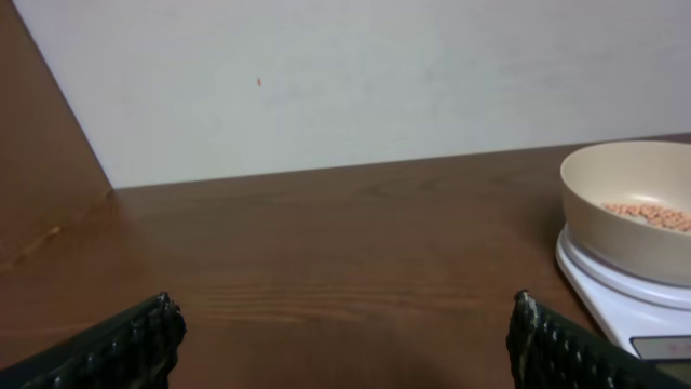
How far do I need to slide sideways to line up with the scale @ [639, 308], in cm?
23.7 centimetres to the right.
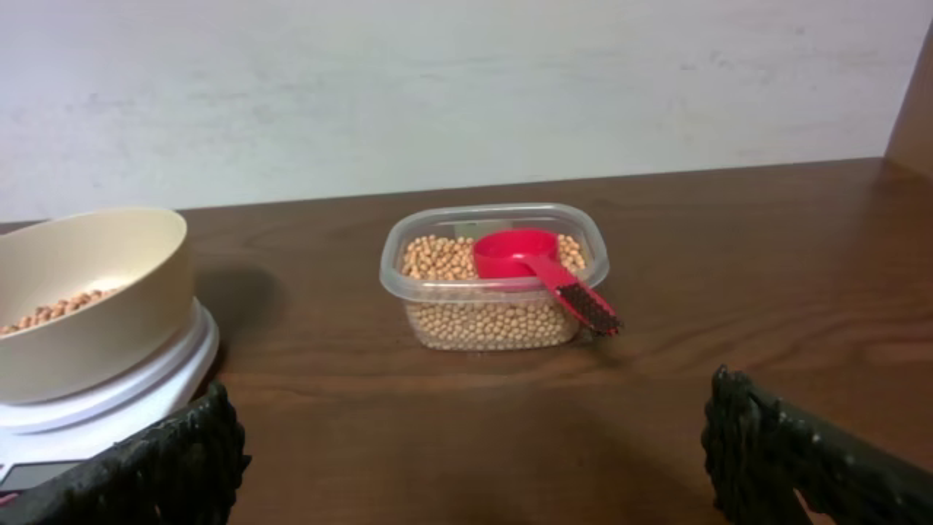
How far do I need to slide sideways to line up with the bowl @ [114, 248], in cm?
27.9 centimetres to the left.
